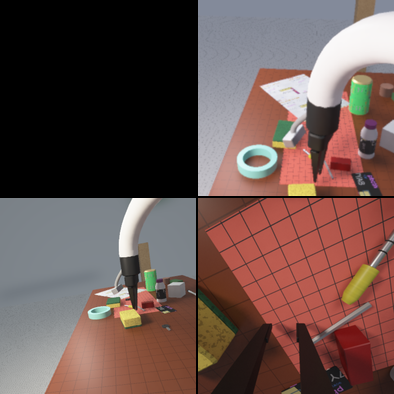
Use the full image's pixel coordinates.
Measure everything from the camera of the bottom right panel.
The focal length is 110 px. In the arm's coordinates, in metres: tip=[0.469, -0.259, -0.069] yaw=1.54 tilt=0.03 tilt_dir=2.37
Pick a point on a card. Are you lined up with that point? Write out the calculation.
Card: at (335, 380)
Where the gripper would land: (284, 320)
Offset right in the picture ≈ 0.064 m
Offset up in the picture ≈ -0.094 m
Picture right, in the arm's axes = (cos(yaw), sin(yaw)) = (cos(1.54), sin(1.54)) = (0.031, 1.000)
Picture up, in the arm's axes = (-sin(yaw), cos(yaw)) = (-1.000, 0.031)
Move = offset right × picture right + offset up × picture up = 0.064 × (0.031, 1.000) + (-0.094) × (-1.000, 0.031) = (0.096, 0.061) m
New position = tip + move = (0.469, -0.259) + (0.096, 0.061) = (0.565, -0.198) m
Distance to move = √(0.096² + 0.061²) = 0.114 m
Lined up (within 0.02 m)? 0.114 ≥ 0.02, so no
